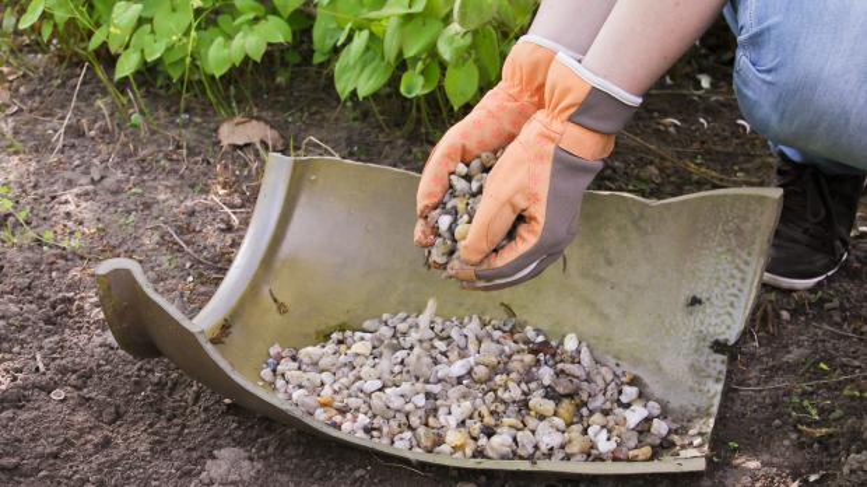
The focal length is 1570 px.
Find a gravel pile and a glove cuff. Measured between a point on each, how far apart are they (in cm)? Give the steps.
Gravel pile: at (470, 389), depth ≈ 138.8 cm
Glove cuff: at (600, 101), depth ≈ 126.1 cm
Gap across the image ≈ 26.3 cm
Depth gap = 138.8 - 126.1 = 12.7 cm
Straight-line distance = √(gap across the image² + depth gap²) = √(26.3² + 12.7²) = 29.2 cm
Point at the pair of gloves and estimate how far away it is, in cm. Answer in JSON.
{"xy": [529, 165], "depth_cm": 127.9}
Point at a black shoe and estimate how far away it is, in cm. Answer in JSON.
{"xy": [811, 226], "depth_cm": 153.5}
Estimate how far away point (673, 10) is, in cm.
124.9
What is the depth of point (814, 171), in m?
1.518
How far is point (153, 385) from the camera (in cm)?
141.0
